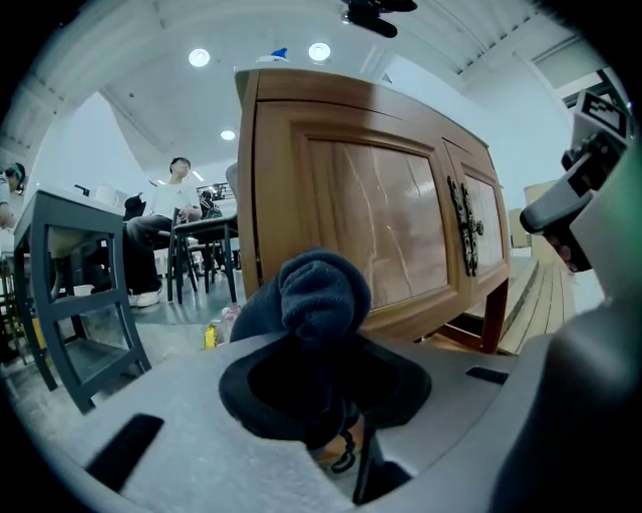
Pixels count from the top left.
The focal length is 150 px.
Depth comparison of the dark cloth seen at (324,291) and the spot at pixel (307,198): the farther is the spot at pixel (307,198).
Between the spot at pixel (247,274) and the spot at pixel (304,337), the object deeper in the scene is the spot at pixel (247,274).
The range offset of the spot at pixel (452,259) beyond the spot at pixel (367,257) is 2.5 centimetres.
